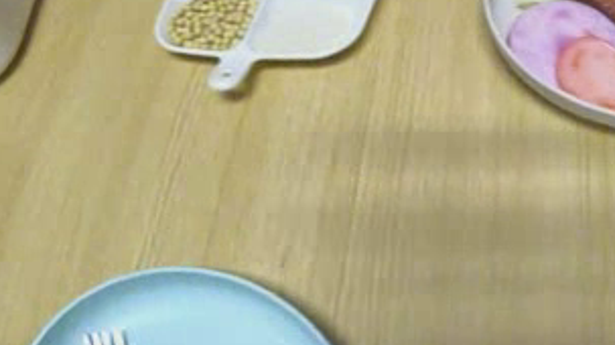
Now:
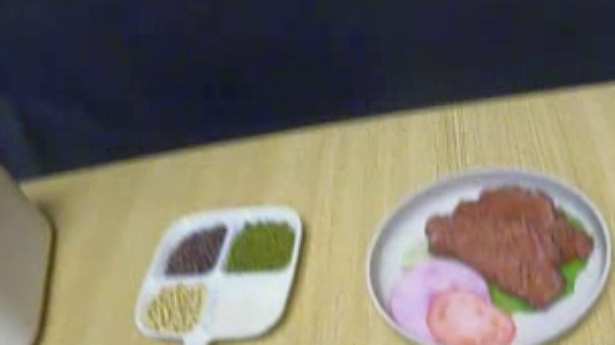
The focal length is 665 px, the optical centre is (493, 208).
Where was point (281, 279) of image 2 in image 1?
out of view
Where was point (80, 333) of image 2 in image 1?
[74, 50]
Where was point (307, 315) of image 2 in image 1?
[391, 42]
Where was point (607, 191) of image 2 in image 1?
out of view
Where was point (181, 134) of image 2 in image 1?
out of view
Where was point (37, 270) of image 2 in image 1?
out of view
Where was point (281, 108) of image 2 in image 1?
out of view
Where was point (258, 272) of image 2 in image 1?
out of view
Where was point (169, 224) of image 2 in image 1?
out of view
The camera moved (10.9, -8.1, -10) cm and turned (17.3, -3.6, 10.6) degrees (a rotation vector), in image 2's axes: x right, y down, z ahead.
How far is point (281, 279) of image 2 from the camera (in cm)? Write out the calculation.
Match in image 1: out of view, so can't triangulate
Estimated depth ≈ 56.6 cm
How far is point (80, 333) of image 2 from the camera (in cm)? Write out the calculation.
Match in image 1: (74, 50)
Lens distortion: too large to triangulate
Estimated depth ≈ 54.8 cm
